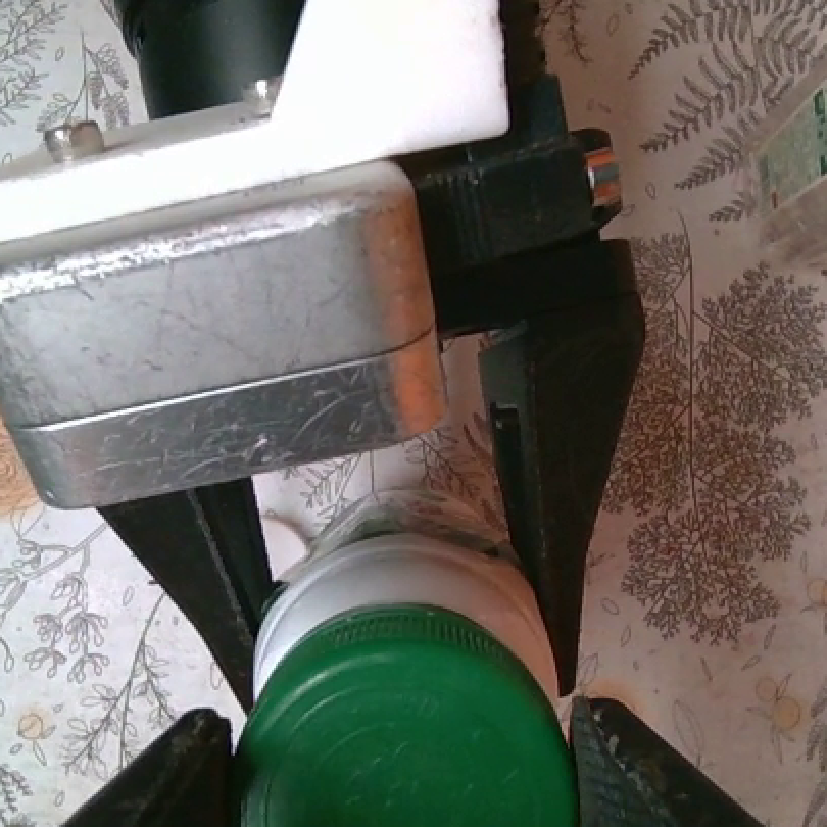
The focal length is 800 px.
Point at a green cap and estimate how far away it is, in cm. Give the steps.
Location: (407, 793)
Edge pixels: (237, 781), (572, 781)
Apparent size = 572 - 237 = 335 px
Physical size: about 3.8 cm
Depth = focal length * physical size / apparent size = 800 * 3.8 / 335 = 9.1 cm
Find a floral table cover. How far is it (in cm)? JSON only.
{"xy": [811, 603], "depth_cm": 29.3}
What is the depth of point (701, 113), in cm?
30.4
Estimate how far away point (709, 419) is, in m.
0.30
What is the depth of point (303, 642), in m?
0.10
